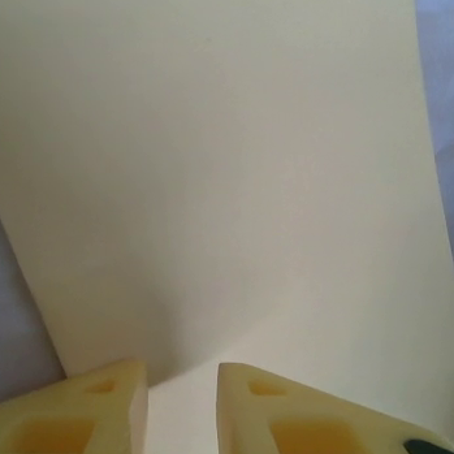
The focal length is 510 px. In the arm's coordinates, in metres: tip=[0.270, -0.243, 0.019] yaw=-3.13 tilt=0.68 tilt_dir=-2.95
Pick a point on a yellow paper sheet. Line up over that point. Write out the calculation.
Yellow paper sheet: at (178, 64)
Where the gripper would land: (178, 379)
Offset right in the image ≈ 0.002 m
Offset up in the image ≈ 0.057 m
Image right, in the arm's axes = (cos(yaw), sin(yaw)) = (cos(-3.13), sin(-3.13)) = (-1.000, -0.012)
Image up, in the arm's axes = (-sin(yaw), cos(yaw)) = (0.012, -1.000)
Move = offset right × image right + offset up × image up = 0.002 × (-1.000, -0.012) + 0.057 × (0.012, -1.000) = (-0.001, -0.057) m
New position = tip + move = (0.270, -0.243) + (-0.001, -0.057) = (0.269, -0.300) m
Length of the move = √((-0.001)² + (-0.057)²) = 0.057 m
Lined up before the move (within 0.02 m)? 0.057 ≥ 0.02, so no
